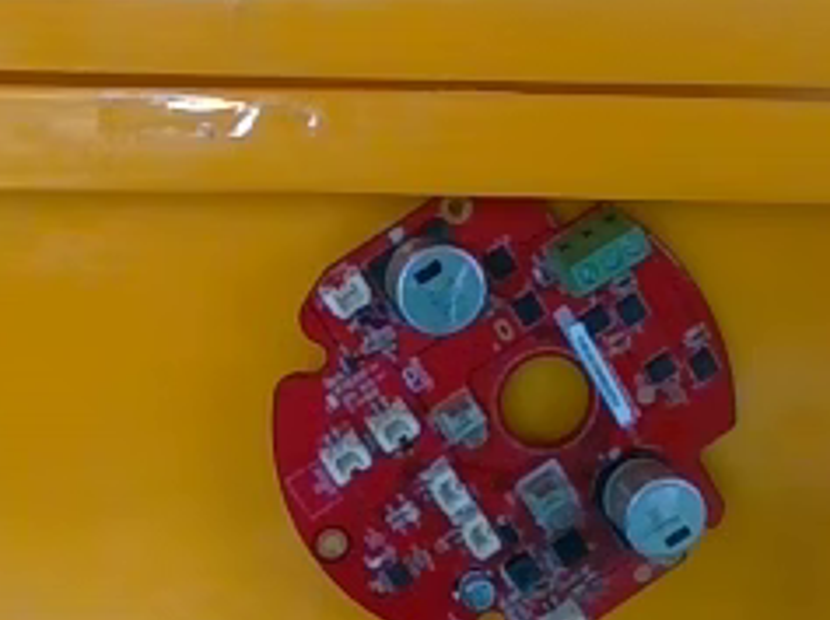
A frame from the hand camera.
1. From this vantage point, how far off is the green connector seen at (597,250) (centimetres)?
The green connector seen at (597,250) is at a depth of 25.4 cm.
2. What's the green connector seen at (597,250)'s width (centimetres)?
A grasp on the green connector seen at (597,250) requires a jaw opening of about 1.8 cm.
